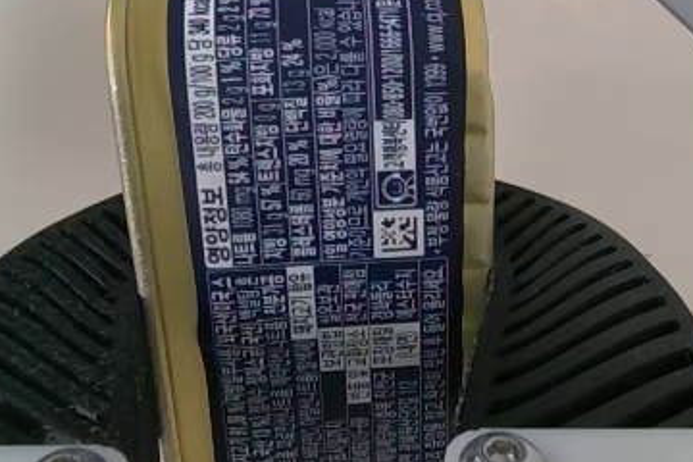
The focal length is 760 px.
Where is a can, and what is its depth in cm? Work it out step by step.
Location: (301, 106)
Endpoints: (136, 254), (491, 212)
Span in pixels = √((491 - 136)² + (254 - 212)²) = 357 px
Physical span ≈ 4.6 cm
Distance = focal length · physical span / span in pixels = 760 · 4.6 / 357 = 9.8 cm
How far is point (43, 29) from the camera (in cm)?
42.9
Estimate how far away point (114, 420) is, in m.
0.07
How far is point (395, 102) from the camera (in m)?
0.09
